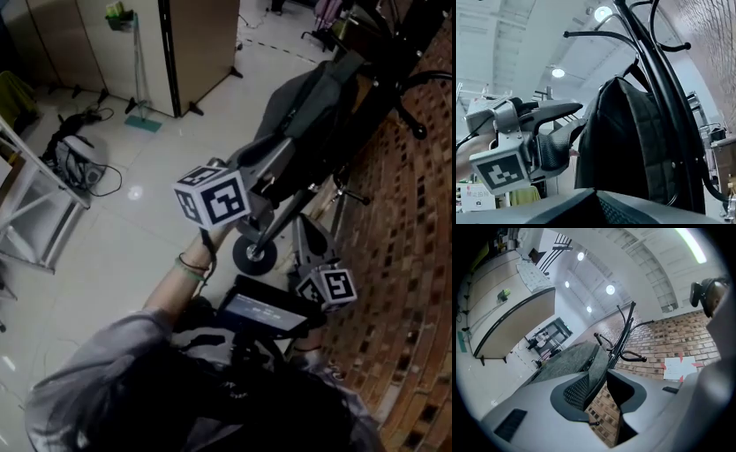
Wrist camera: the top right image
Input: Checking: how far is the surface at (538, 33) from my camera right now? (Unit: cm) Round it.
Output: Estimated at 125 cm.
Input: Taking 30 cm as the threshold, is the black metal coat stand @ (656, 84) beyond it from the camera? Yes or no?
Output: No.
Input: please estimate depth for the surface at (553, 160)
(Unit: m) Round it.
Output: 0.17 m.
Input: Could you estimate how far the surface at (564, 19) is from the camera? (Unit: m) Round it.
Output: I'd estimate 1.16 m.
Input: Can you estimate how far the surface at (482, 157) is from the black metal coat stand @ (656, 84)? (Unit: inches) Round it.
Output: The distance is about 11 in.
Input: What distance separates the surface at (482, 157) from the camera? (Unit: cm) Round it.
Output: About 10 cm from the camera.
